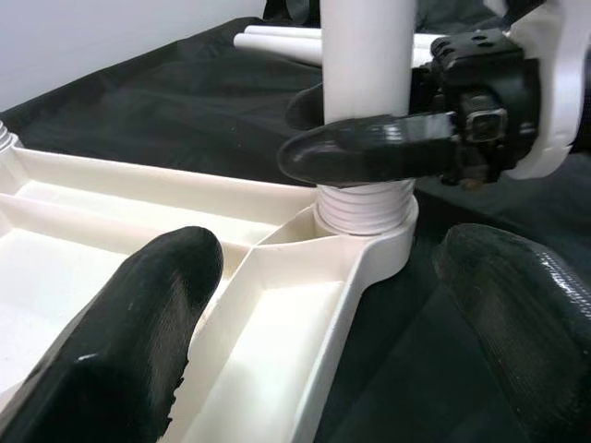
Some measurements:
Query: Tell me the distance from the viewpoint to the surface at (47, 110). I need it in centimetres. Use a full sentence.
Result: From where the picture was taken, the surface at (47, 110) is about 49.5 centimetres away.
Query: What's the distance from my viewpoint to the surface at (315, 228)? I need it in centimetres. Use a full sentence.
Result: The picture puts the surface at (315, 228) at a depth of 22.2 centimetres.
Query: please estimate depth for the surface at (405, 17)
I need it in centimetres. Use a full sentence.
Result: The distance from the camera to the surface at (405, 17) comes out to 14.3 centimetres.
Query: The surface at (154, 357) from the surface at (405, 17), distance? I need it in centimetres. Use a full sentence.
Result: The surface at (405, 17) lies at a distance from the surface at (154, 357) of about 14.5 centimetres.
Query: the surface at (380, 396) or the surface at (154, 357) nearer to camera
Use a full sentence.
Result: Checking the surface at (380, 396) against the surface at (154, 357), the one with less depth is the surface at (154, 357).
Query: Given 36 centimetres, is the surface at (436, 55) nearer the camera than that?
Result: yes
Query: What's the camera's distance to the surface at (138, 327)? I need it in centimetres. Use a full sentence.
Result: In camera coordinates, the surface at (138, 327) has a depth of 6.0 centimetres.
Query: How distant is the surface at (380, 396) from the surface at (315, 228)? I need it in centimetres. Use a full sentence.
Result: Measured point to point, the surface at (315, 228) and the surface at (380, 396) are 9.6 centimetres apart.
